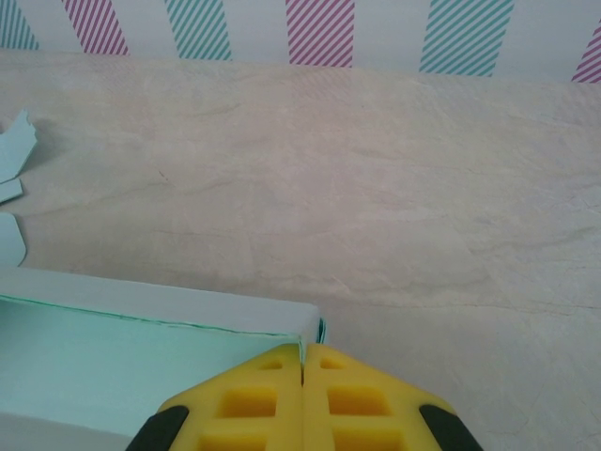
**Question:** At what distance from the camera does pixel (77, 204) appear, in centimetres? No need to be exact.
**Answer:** 32

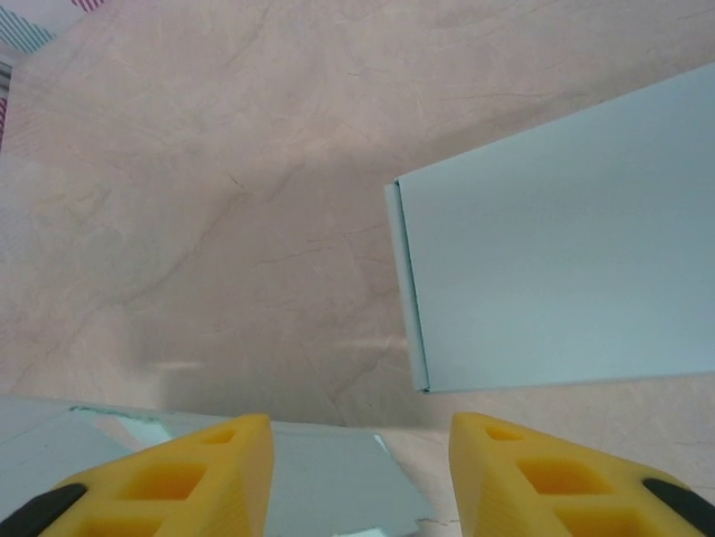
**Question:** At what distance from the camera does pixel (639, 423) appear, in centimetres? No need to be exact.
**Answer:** 18

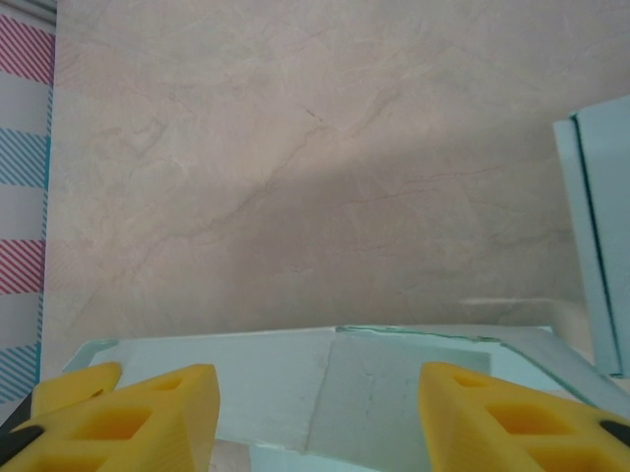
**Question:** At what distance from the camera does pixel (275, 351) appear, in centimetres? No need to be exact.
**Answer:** 15

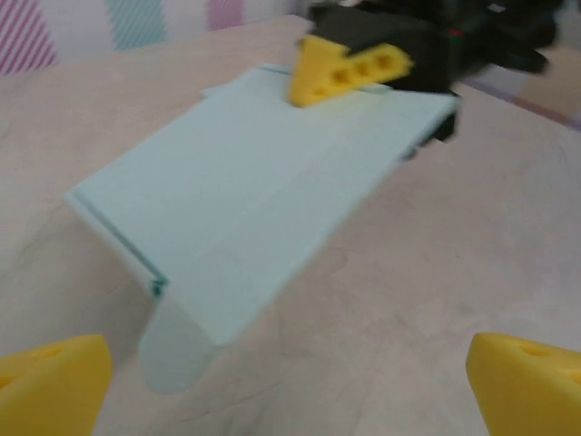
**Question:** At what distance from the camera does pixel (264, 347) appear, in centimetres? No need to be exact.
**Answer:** 23

